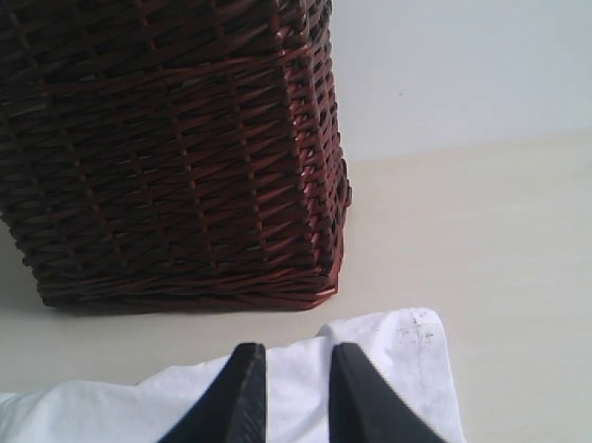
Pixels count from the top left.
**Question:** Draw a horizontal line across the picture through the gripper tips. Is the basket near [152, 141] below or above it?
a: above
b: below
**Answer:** a

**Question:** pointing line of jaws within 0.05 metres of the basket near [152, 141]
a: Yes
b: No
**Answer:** b

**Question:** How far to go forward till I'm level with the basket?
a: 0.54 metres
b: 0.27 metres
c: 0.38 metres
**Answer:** b

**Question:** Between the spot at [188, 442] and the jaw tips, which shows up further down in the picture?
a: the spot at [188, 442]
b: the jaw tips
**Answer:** a

